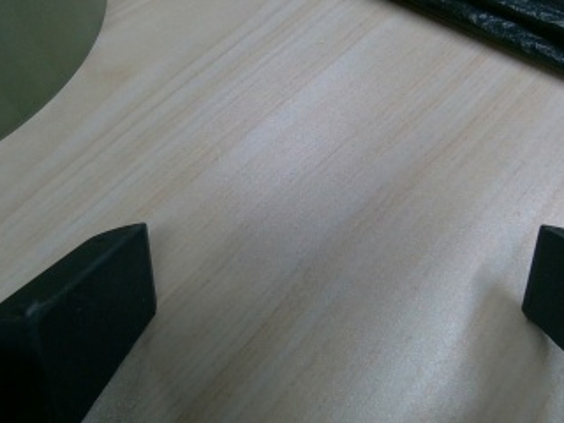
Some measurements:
(1) Looking at this photo, what's the depth of point (309, 113)?
Solution: About 125 millimetres from the camera.
(2) Looking at this photo, what's the depth of point (474, 180)?
Solution: About 111 millimetres from the camera.
(3) Looking at this photo, what's the depth of point (80, 326)?
Solution: About 63 millimetres from the camera.
(4) Looking at this photo, what's the depth of point (238, 154)?
Solution: About 119 millimetres from the camera.
(5) Looking at this photo, what's the depth of point (89, 76)?
Solution: About 137 millimetres from the camera.
(6) Looking at this photo, what's the depth of point (279, 32)?
Solution: About 143 millimetres from the camera.
(7) Give me the depth of point (55, 194).
Solution: Maybe 115 millimetres.
